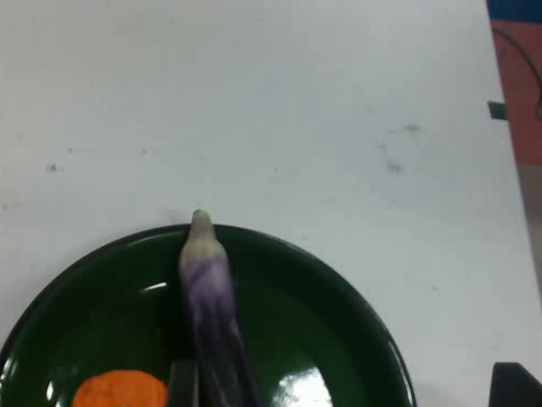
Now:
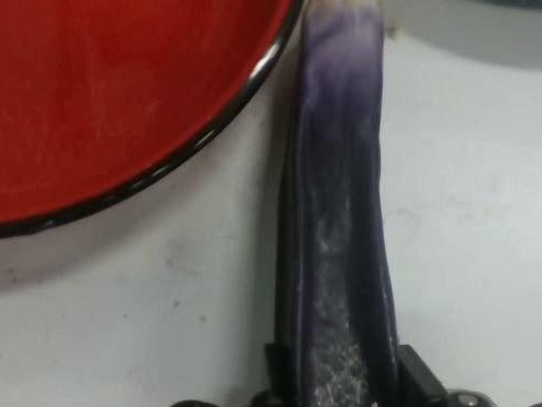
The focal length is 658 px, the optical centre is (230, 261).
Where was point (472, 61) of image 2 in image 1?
out of view
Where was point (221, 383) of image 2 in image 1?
out of view
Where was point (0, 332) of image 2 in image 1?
out of view
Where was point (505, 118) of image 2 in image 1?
out of view
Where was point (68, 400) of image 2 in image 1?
out of view
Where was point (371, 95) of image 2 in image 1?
moved
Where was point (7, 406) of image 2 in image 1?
out of view
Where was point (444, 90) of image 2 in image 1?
out of view
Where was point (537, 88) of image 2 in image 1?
out of view
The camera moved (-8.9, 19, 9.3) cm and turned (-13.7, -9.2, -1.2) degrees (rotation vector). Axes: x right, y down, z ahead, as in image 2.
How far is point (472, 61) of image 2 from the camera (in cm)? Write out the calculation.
Same point in image 1: out of view, so can't triangulate
Depth by eye ≈ 24.0 cm
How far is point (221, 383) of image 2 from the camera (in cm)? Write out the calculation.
Same point in image 1: out of view, so can't triangulate
Depth by eye ≈ 21.1 cm
